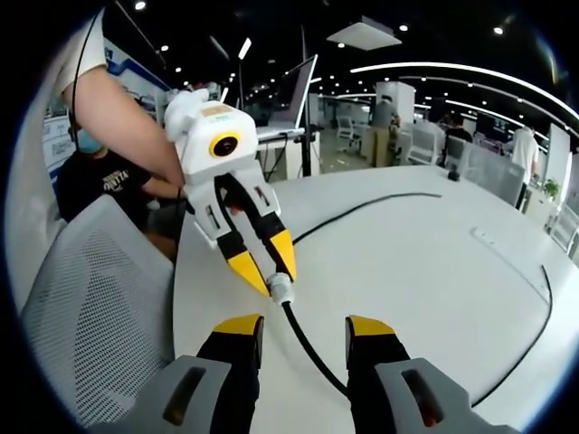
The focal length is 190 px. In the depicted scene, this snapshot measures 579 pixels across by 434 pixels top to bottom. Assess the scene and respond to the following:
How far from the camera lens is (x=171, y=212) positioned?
80.4cm

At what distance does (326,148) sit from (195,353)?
14.777 ft

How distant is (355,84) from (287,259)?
19.244 feet

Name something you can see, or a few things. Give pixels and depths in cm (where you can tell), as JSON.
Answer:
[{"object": "gland", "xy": [280, 290], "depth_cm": 16.2}, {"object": "cable", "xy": [305, 342]}]

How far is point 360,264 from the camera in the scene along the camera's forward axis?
264 millimetres

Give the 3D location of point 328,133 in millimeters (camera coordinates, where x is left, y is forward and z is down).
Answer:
(-817, 4475, -2324)

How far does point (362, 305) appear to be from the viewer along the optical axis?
0.670ft

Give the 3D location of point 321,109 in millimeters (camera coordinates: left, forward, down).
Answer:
(-660, 4447, -3058)

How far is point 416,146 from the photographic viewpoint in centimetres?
222.2

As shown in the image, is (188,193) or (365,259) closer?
(188,193)

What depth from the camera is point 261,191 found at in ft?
0.64

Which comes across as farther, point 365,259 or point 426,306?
point 365,259

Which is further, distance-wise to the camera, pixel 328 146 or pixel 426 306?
pixel 328 146

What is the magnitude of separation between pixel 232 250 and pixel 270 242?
0.04 metres

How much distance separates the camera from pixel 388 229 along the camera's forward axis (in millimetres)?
337

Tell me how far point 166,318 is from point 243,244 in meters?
0.17

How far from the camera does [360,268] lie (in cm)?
25.7

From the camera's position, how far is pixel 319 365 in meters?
0.14
